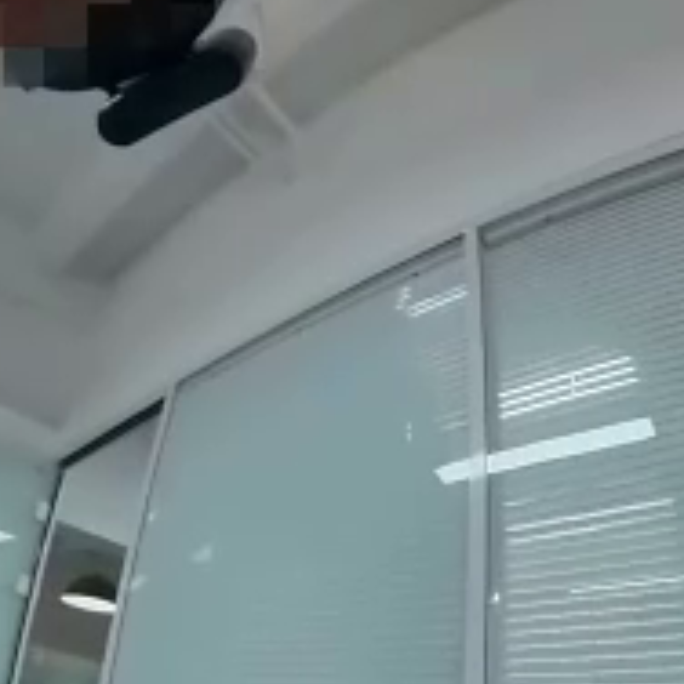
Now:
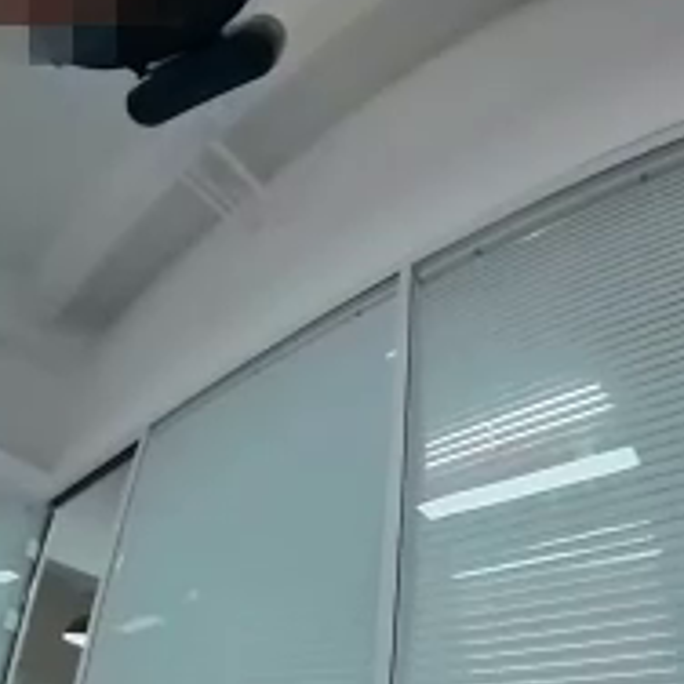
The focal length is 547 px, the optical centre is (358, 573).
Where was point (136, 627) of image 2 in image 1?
[175, 593]
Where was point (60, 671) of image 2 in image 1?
[62, 635]
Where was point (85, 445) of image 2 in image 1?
[98, 403]
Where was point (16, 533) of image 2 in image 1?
[25, 494]
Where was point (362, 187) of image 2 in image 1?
[409, 142]
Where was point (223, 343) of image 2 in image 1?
[259, 298]
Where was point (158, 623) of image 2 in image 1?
[202, 589]
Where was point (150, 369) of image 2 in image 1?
[171, 323]
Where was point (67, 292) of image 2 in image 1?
[75, 242]
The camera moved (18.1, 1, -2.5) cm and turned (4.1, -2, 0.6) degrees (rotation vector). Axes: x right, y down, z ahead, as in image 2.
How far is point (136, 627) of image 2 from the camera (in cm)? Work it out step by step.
Match in image 1: (175, 593)
Lens distortion: too large to triangulate
Depth by eye ≈ 148.2 cm
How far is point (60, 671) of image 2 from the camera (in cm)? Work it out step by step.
Match in image 1: (62, 635)
Lens distortion: too large to triangulate
Depth by eye ≈ 237.2 cm
